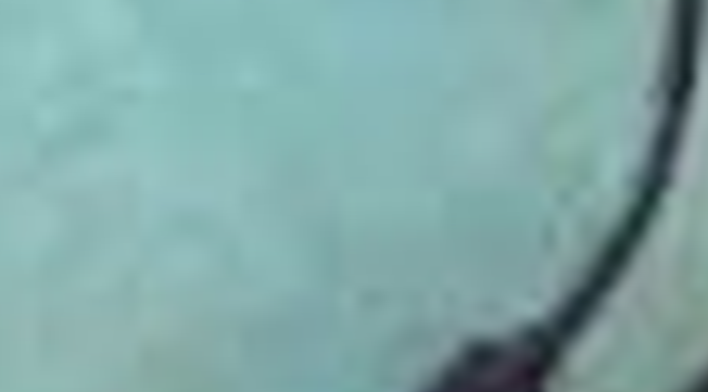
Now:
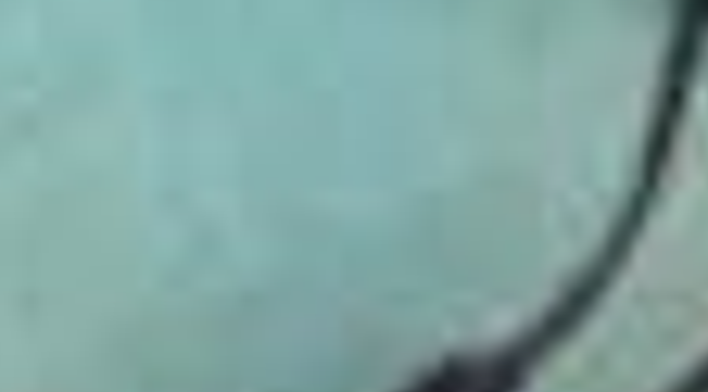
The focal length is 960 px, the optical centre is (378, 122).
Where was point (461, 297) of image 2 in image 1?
[512, 289]
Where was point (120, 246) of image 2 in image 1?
[147, 272]
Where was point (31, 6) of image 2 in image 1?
[41, 46]
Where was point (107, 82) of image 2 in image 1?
[121, 110]
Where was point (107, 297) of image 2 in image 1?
[139, 325]
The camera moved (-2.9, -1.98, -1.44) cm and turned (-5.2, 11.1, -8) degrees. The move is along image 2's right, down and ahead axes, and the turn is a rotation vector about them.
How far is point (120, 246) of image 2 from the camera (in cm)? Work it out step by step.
In image 1: (147, 272)
Lens distortion: small
Without the rotation = (147, 272) rotated by (5.2, -11.1, 8) degrees = (-73, 142)
Parallax in x = -73 - 120 = -193 px
Pixels from centre = -73 - 378 = -451 px
Depth = (focal length * move right - pixels from centre * move ahead) / parallax = (960 * (-2.9) - (-451) * (-1.44)) / (-193) = (-2784 - 649.44) / (-193) = -3433.44 / (-193) = 17.8 cm
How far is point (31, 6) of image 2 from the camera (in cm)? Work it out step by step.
In image 1: (41, 46)
Lens distortion: too large to triangulate
Estimated depth ≈ 17.9 cm
